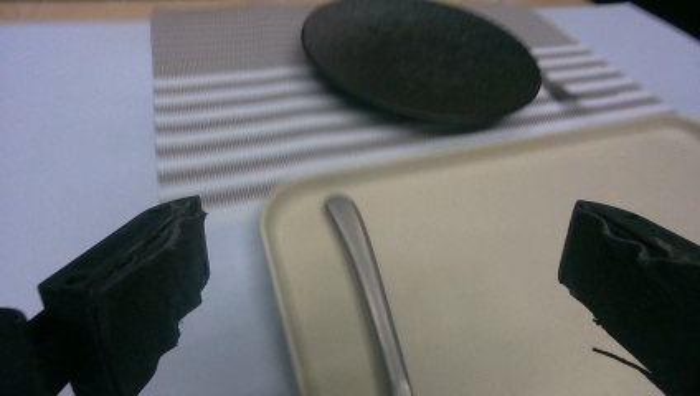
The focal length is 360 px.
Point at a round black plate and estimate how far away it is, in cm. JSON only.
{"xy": [411, 53], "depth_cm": 33.0}
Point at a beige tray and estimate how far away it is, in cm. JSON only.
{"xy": [464, 210], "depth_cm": 22.2}
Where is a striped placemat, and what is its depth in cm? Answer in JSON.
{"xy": [256, 127], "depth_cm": 25.3}
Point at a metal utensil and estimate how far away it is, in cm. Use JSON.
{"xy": [340, 208], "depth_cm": 20.7}
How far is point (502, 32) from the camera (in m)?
0.35
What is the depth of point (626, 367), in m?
0.17
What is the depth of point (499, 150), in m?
0.25
